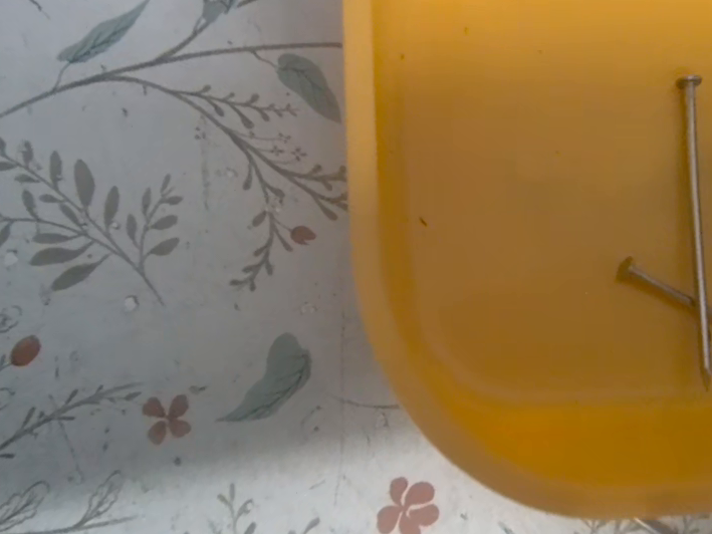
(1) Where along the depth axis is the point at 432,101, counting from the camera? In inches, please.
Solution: I'd estimate 7.7 inches.
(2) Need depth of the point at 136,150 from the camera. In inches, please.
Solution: Around 7.7 inches.
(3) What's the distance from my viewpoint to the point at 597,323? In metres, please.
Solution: Close to 0.188 metres.
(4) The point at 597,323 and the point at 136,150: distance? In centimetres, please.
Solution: Approximately 13.6 centimetres.
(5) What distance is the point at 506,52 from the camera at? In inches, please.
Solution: Depth: 7.8 inches.
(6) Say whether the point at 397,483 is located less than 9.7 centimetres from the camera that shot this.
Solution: no
